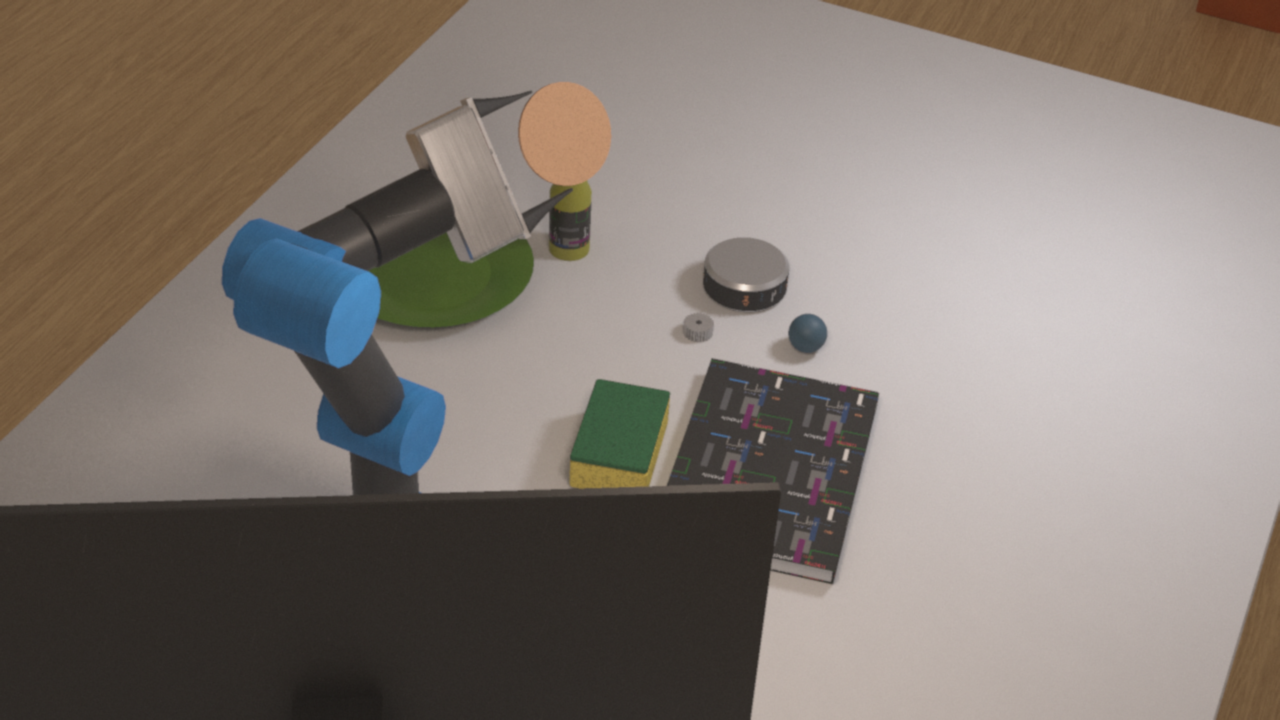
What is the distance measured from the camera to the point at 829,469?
174.2 centimetres

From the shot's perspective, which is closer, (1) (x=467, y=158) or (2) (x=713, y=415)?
(1) (x=467, y=158)

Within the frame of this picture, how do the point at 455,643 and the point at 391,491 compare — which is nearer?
the point at 455,643

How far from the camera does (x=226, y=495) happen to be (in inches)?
67.18

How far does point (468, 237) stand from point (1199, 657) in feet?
2.319

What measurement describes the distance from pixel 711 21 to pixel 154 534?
1.399 meters

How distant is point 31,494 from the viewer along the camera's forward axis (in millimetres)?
1696

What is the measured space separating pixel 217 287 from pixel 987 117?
0.890 metres

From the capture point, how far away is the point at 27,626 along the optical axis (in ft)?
3.701

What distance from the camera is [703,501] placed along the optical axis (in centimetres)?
110.9

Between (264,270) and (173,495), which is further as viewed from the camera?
(173,495)

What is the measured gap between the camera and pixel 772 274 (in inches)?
75.63

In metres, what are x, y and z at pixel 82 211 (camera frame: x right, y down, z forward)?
(-1.005, -0.268, 3.496)

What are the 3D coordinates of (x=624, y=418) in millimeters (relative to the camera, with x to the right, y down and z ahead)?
(-14, 53, 1748)

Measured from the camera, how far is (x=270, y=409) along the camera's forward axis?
1.792 meters

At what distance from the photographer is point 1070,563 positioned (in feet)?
5.551

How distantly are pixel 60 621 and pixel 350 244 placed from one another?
1.714ft
